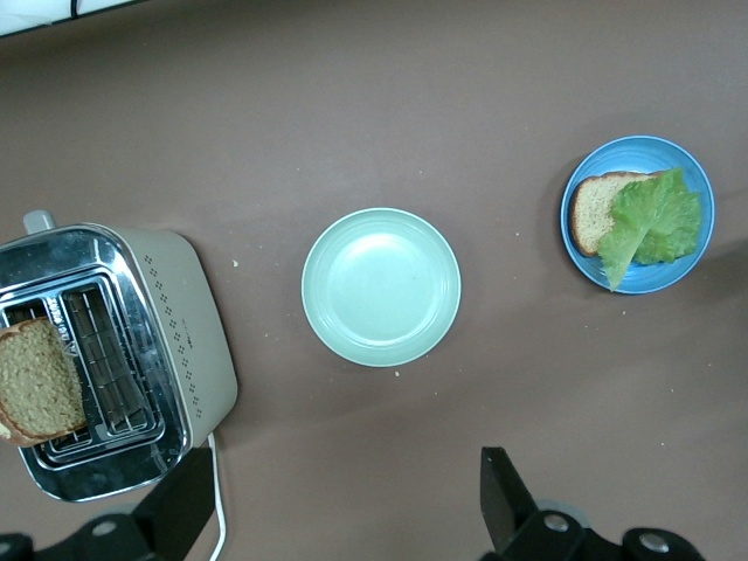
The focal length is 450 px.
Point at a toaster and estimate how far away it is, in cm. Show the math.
Position in the image: (123, 292)
Endpoints: (98, 225), (139, 487)
Span in the image = √((139 − 98)² + (487 − 225)²) = 265 px
Real span ≈ 24.4 cm
Depth = focal length × real span / span in the image = 450 × 24.4 / 265 = 41.4 cm
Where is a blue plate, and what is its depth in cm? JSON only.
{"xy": [645, 154], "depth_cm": 57.7}
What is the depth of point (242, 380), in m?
0.595
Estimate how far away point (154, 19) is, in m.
0.560
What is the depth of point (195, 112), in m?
0.569
